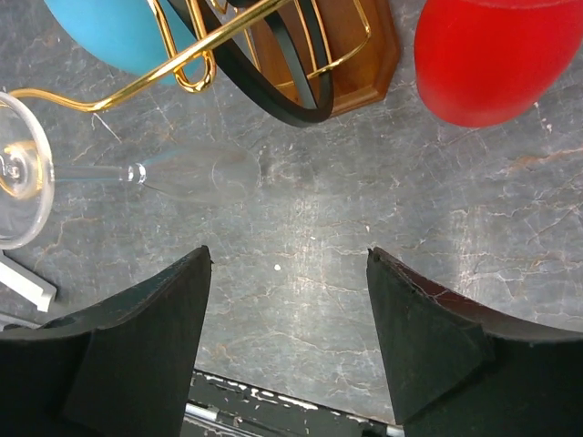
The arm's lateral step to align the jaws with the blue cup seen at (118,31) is 112mm to the left.
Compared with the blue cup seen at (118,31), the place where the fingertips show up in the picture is lower.
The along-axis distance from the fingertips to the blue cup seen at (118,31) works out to 164mm.
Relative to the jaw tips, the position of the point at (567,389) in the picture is lower.
